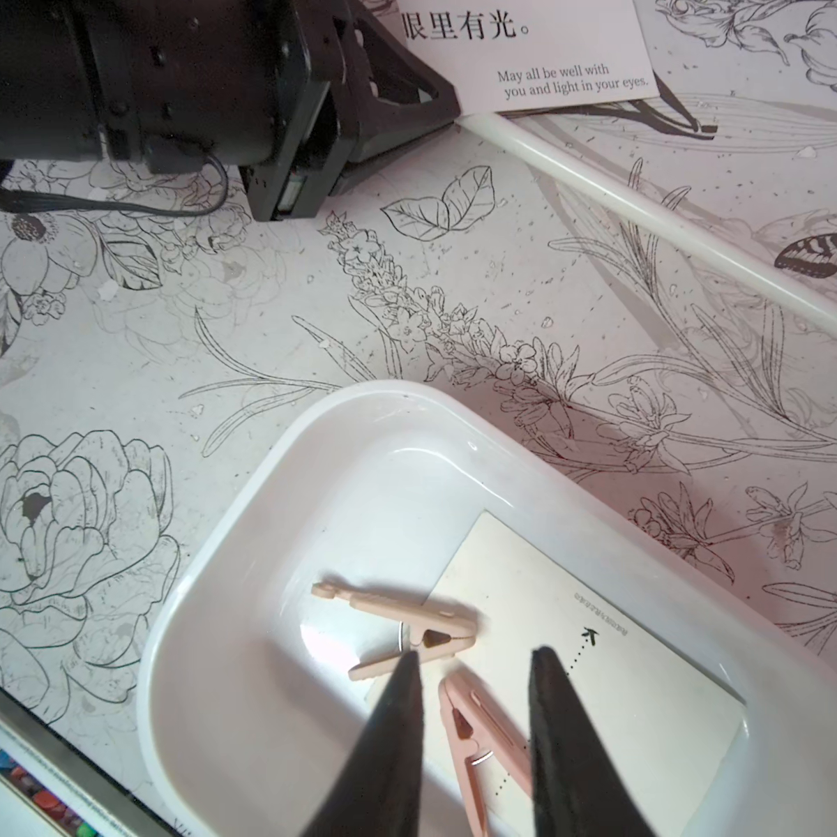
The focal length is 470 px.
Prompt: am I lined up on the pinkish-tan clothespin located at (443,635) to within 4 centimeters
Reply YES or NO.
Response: NO

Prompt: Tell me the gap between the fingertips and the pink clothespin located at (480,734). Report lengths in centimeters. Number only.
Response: 13.4

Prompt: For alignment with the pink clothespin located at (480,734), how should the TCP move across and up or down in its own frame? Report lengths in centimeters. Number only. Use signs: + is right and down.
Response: (0.1, 12.0)

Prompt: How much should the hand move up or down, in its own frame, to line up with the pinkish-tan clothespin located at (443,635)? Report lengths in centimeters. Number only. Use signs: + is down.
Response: 9.8

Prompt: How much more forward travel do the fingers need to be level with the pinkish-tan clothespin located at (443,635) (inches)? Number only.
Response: 3.6

